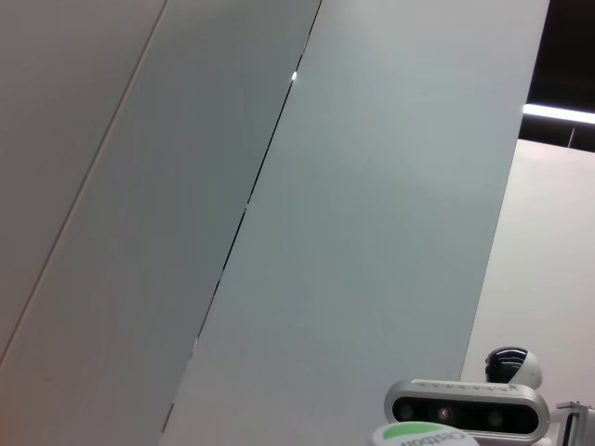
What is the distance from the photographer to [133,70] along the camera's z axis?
599 mm

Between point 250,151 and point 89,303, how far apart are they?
1.308 ft

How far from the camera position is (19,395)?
554 mm

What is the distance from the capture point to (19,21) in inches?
17.85

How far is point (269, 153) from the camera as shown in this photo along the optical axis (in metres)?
0.992

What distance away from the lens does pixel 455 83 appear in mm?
972

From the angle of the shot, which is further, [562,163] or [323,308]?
[562,163]

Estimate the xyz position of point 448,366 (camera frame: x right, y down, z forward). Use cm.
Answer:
(22.9, 20.6, 82.8)

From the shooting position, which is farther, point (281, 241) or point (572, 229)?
point (572, 229)

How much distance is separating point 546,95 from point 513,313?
5.619 feet

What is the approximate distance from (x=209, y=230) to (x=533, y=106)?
324.5cm

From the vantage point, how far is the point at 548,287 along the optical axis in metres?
2.726

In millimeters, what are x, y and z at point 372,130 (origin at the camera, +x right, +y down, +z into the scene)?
(139, -163, 970)

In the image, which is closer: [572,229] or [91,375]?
[91,375]

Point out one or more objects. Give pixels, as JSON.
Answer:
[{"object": "bottle cap", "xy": [423, 435]}]

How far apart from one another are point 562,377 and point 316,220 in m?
2.121

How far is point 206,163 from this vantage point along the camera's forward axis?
79.5 centimetres

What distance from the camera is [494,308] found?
8.920 ft
